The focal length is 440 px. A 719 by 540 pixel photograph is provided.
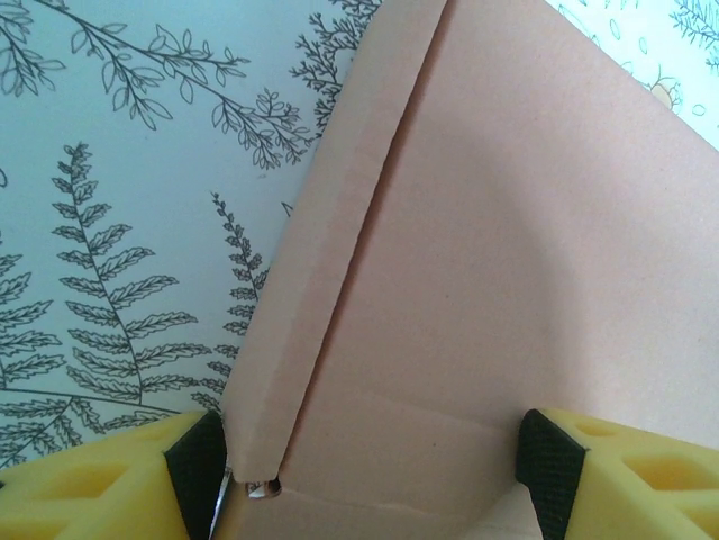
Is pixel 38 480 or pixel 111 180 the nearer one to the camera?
pixel 38 480

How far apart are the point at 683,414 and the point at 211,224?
0.486 feet

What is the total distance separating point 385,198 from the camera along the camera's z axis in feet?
0.292

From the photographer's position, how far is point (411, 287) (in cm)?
9.2

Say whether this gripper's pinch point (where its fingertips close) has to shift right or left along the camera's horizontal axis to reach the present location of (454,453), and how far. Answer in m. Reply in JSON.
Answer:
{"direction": "right", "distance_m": 0.019}

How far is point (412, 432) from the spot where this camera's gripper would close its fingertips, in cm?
0.9

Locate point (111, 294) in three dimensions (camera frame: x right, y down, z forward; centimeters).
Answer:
(-5.4, 0.5, 9.4)

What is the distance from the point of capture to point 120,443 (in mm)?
75

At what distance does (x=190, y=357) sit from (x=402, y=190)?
0.061 meters

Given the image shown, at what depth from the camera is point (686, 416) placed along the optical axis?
13.4 centimetres

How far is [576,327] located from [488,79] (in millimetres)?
66

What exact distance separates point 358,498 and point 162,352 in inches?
2.12

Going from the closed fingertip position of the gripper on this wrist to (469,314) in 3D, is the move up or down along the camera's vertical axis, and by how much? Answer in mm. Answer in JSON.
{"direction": "up", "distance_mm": 24}

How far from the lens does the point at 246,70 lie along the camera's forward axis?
0.103 metres

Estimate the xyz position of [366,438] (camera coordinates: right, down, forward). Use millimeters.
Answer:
(1, 35, 91)

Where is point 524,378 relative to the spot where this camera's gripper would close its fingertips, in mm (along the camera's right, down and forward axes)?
(37, -8, 13)

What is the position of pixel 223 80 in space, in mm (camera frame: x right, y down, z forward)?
(-32, -44, 101)

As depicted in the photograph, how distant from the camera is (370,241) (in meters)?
0.088

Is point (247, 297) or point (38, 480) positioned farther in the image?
point (247, 297)

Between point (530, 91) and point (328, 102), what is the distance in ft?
0.161

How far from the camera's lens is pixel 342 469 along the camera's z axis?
0.294 ft

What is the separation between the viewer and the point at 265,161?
105mm

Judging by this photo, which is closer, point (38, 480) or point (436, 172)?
point (38, 480)

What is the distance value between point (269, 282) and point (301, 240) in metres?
0.015

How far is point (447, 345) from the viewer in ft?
0.318
